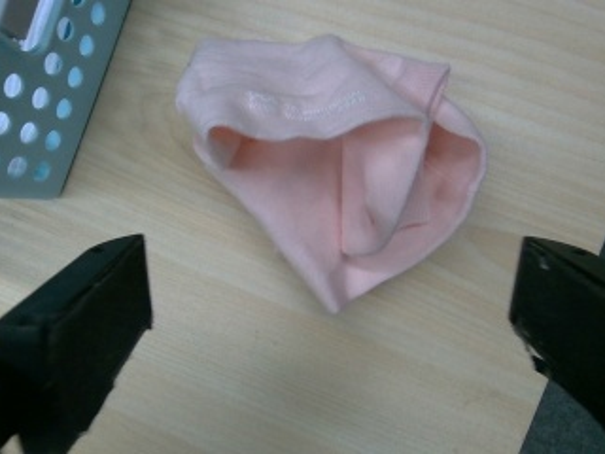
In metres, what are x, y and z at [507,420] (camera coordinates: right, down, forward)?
(0.096, 0.091, 0.193)

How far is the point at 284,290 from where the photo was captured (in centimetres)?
20.1

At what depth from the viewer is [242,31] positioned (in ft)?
0.67

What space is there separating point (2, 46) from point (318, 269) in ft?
0.47

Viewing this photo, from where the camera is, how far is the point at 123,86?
0.21 meters

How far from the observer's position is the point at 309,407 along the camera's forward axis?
0.654 feet

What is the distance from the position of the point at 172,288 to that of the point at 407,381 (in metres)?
0.12

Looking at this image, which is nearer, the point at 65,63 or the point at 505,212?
the point at 65,63

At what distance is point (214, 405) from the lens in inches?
7.99

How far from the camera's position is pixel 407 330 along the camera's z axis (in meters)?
0.20

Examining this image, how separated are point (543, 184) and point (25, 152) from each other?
9.06 inches

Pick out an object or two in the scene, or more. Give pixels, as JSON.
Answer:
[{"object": "pink sock", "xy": [346, 171]}]

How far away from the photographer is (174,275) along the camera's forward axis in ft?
0.67

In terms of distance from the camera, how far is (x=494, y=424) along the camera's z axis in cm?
19.4

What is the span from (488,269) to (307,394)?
0.10 meters

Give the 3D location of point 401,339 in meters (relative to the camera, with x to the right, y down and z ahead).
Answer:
(0.047, 0.054, 0.197)

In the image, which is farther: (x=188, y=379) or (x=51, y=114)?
(x=188, y=379)

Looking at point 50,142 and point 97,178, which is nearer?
point 50,142
